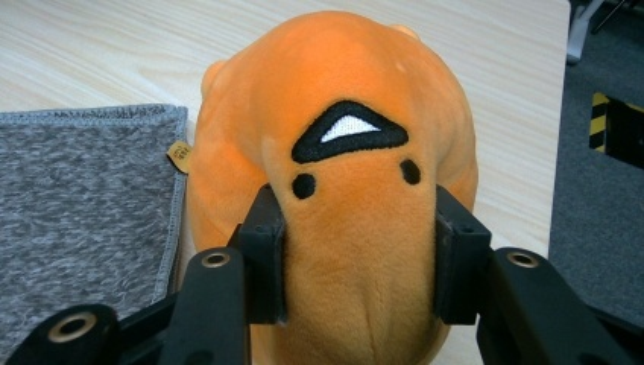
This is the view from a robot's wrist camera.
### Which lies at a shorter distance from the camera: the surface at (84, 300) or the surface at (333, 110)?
the surface at (333, 110)

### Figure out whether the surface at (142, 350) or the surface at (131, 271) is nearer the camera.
the surface at (142, 350)

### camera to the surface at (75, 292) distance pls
around 144 millimetres

